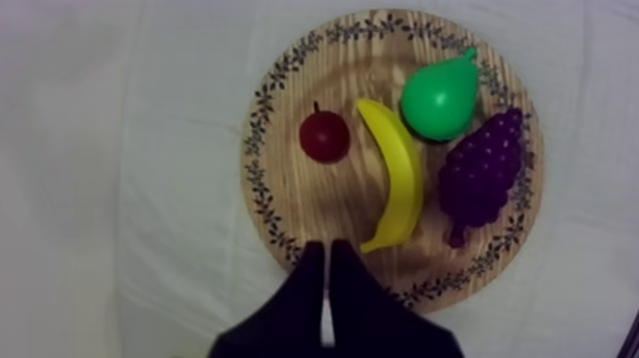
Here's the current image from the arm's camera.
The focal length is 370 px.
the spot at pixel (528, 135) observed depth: 325 mm
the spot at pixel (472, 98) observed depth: 307 mm
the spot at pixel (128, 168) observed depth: 494 mm
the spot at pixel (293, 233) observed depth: 416 mm
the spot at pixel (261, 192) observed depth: 419 mm
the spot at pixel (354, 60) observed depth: 374 mm
